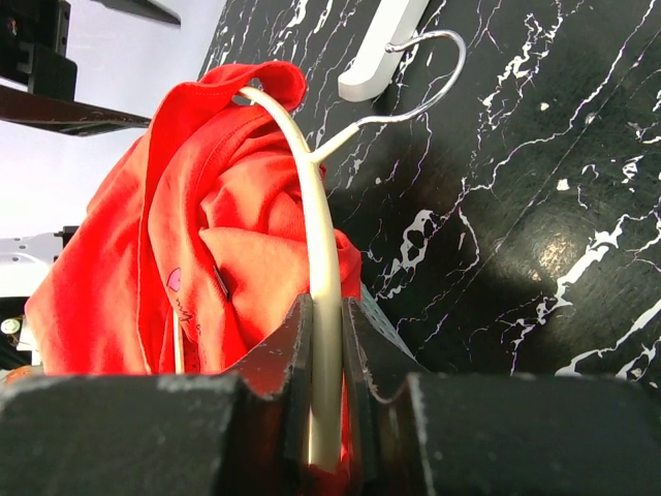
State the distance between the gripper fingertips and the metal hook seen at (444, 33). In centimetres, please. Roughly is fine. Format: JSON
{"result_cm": 23}
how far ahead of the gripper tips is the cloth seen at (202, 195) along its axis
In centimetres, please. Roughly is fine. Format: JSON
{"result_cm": 9}
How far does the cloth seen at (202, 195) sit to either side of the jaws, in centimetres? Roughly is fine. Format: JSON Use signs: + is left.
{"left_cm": 7}
